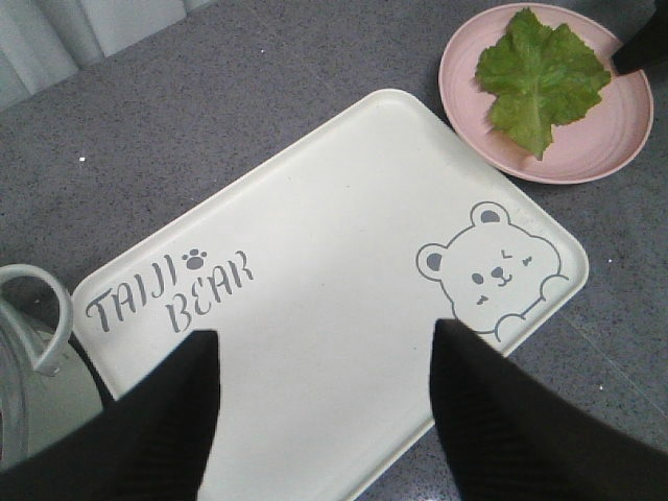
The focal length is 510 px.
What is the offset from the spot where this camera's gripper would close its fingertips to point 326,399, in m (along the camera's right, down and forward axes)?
(0.002, 0.103, 0.279)

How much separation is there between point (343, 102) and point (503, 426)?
19.03 inches

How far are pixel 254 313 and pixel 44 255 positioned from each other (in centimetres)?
19.5

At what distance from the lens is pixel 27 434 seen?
0.886 feet

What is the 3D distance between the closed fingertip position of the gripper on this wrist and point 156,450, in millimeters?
51

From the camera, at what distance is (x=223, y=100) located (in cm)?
53.7

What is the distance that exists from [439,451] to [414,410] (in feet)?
0.11

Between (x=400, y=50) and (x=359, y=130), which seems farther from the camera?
(x=400, y=50)

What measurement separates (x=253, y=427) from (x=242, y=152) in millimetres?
254

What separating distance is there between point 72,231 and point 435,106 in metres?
0.37

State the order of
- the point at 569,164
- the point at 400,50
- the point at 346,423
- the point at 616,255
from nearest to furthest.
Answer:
the point at 346,423 < the point at 616,255 < the point at 569,164 < the point at 400,50

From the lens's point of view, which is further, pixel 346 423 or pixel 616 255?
pixel 616 255

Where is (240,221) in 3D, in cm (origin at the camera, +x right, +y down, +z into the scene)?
(-7.5, -0.5, 46.6)

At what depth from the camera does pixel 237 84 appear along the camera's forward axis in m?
0.55

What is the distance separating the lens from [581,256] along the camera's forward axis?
44.6 centimetres

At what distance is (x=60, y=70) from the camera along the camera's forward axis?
53.7 centimetres

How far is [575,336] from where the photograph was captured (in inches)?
16.86

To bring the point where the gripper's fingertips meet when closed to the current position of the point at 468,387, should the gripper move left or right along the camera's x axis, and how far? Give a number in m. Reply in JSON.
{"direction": "right", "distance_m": 0.026}

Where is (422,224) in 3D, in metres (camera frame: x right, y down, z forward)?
(0.090, -0.002, 0.469)

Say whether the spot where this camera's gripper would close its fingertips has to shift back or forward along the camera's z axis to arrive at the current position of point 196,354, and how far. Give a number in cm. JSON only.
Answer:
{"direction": "back", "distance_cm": 2.2}

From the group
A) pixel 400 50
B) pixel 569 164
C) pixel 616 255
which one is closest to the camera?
pixel 616 255

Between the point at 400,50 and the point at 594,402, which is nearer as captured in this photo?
the point at 594,402

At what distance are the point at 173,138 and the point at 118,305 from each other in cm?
17.6

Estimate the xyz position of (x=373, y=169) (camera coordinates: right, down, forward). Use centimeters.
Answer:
(4.8, -5.6, 49.3)

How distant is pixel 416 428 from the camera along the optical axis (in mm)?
391

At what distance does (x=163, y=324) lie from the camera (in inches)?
16.73

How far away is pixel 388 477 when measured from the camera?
379 millimetres
